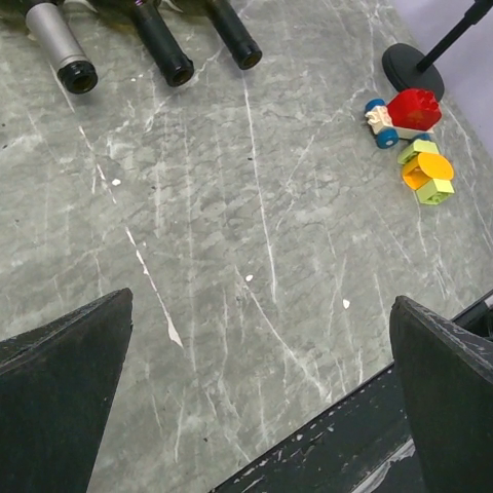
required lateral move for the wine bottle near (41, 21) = left
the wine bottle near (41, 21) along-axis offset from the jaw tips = 27.8cm
